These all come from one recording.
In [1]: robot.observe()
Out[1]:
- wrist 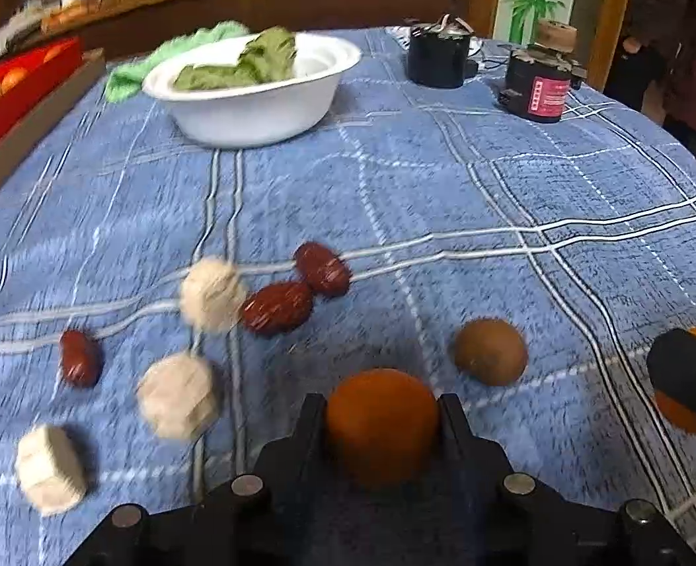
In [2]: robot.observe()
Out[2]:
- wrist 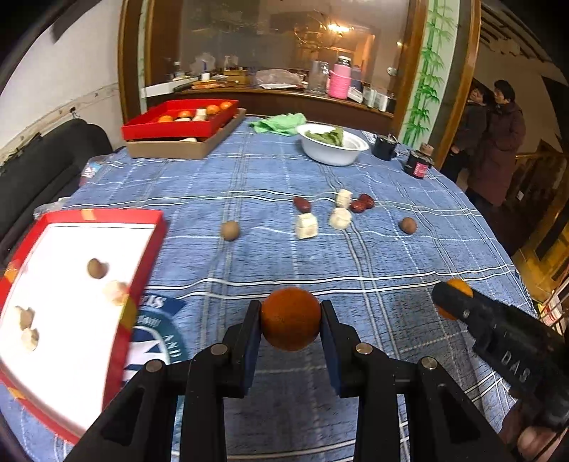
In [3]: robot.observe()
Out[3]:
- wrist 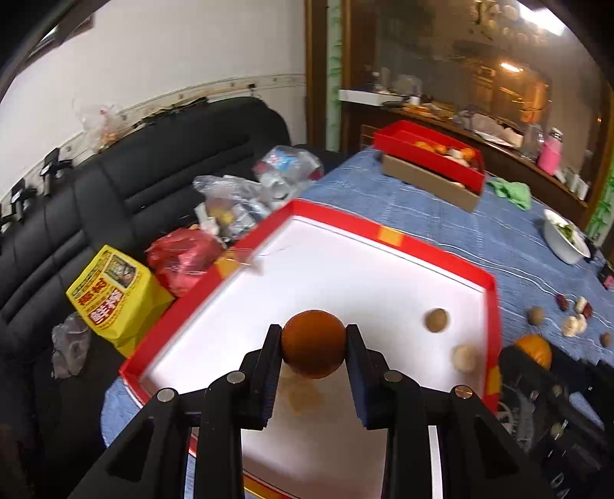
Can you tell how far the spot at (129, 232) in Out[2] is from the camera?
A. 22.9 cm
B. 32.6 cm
A. 22.9 cm
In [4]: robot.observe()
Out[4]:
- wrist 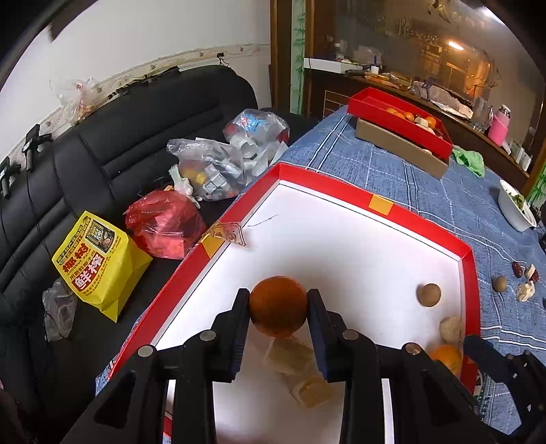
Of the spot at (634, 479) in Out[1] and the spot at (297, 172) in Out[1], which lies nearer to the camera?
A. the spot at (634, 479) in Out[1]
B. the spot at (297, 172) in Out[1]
A. the spot at (634, 479) in Out[1]
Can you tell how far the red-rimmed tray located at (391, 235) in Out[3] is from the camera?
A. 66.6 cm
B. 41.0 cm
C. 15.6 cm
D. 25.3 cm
D. 25.3 cm
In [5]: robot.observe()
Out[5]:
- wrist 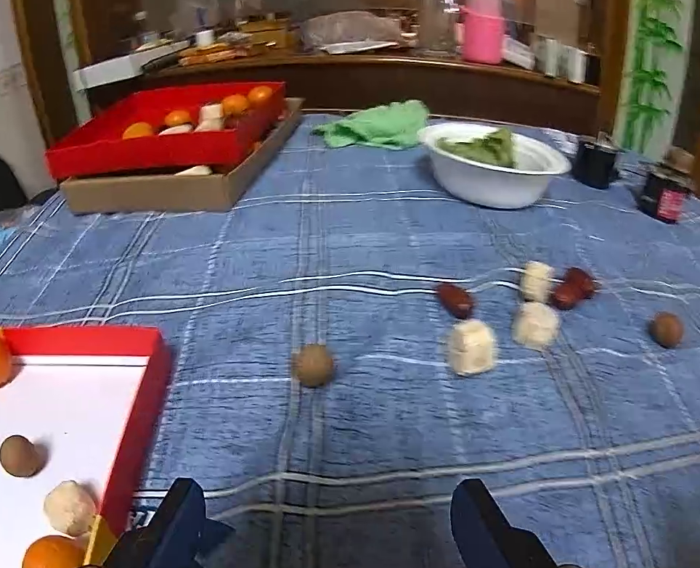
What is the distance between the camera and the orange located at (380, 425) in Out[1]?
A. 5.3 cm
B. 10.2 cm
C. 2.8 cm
B. 10.2 cm
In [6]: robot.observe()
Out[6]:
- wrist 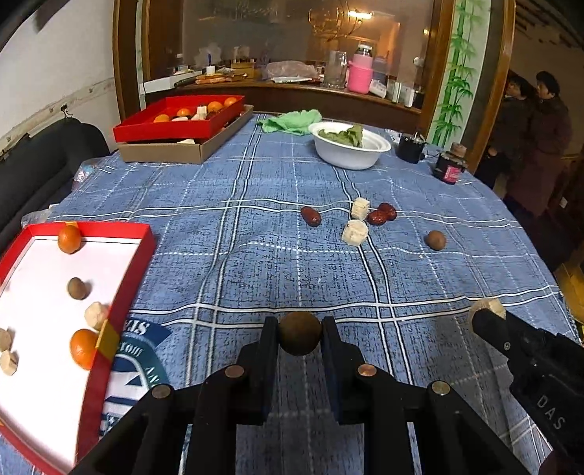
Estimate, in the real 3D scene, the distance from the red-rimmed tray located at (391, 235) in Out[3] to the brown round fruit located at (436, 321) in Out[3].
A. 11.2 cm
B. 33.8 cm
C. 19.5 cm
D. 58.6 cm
A. 11.2 cm
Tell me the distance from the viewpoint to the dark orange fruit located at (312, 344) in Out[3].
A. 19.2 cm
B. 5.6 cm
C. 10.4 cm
C. 10.4 cm
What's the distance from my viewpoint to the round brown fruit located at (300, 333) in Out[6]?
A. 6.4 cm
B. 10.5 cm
B. 10.5 cm
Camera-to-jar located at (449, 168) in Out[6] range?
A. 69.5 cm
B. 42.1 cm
B. 42.1 cm
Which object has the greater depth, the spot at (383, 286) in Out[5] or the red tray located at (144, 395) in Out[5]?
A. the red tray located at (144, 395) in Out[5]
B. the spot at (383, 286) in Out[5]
B. the spot at (383, 286) in Out[5]
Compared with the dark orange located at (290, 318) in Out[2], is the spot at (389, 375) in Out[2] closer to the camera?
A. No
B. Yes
B. Yes
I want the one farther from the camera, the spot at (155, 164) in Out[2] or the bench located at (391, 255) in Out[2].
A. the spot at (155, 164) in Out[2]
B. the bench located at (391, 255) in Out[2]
A. the spot at (155, 164) in Out[2]
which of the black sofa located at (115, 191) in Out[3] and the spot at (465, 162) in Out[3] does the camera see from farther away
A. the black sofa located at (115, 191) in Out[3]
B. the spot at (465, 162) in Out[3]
A. the black sofa located at (115, 191) in Out[3]
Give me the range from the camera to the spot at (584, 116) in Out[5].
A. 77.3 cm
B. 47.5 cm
A. 77.3 cm
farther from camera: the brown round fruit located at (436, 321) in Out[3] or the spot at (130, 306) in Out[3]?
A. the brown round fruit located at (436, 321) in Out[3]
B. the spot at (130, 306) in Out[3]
B. the spot at (130, 306) in Out[3]
